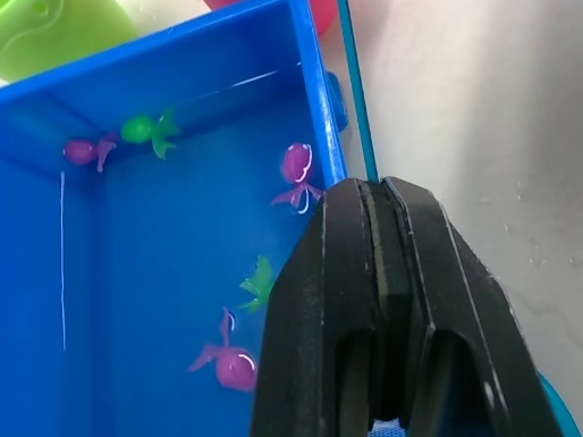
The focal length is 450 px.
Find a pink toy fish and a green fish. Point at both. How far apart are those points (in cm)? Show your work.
Pink toy fish: pixel (297, 170), depth ≈ 27.2 cm
Green fish: pixel (138, 128), depth ≈ 28.1 cm
Difference in the image plane ≈ 10.5 cm
Depth difference = 28.1 − 27.2 = 0.9 cm
Straight-line distance = √(difference in the image plane² + depth difference²) = √(10.5² + 0.9²) = 10.5 cm
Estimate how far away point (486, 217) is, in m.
0.261
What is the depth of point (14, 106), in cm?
24.7
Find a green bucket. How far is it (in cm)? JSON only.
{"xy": [56, 17], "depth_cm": 26.8}
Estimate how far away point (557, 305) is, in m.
0.234
